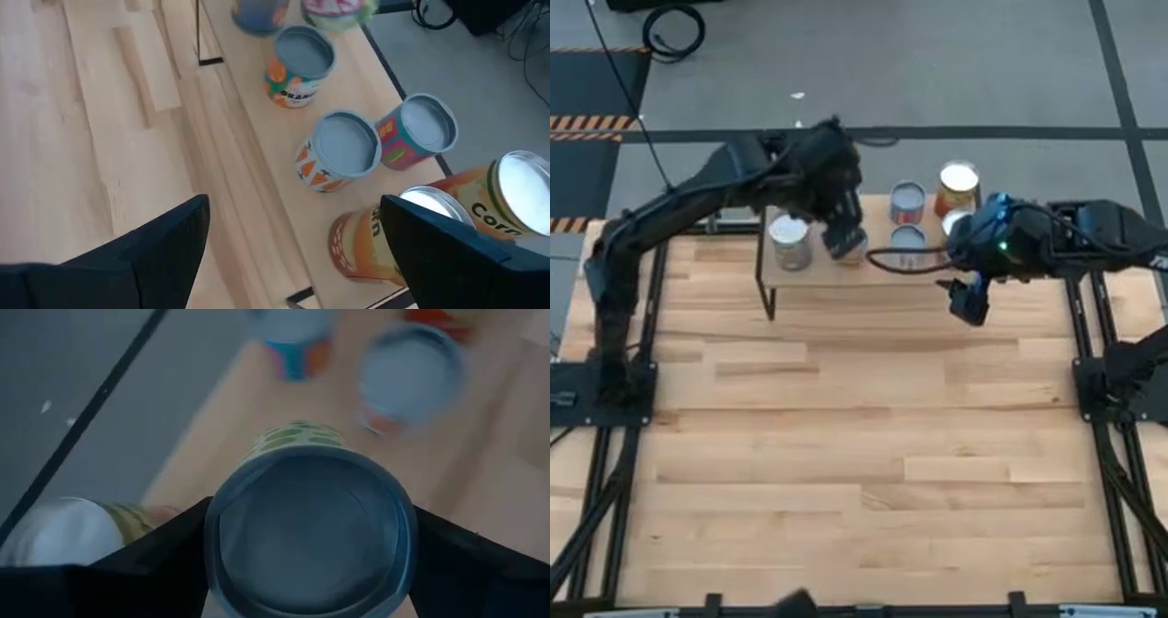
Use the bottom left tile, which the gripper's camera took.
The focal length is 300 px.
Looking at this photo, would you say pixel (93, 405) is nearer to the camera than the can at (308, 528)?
Nope
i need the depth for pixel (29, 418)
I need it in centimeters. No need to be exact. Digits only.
150
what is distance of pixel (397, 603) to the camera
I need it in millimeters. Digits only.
84
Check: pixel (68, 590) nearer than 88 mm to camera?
Yep
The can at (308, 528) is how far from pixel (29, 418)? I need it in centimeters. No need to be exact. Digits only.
189
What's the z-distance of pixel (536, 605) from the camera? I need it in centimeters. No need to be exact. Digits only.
5
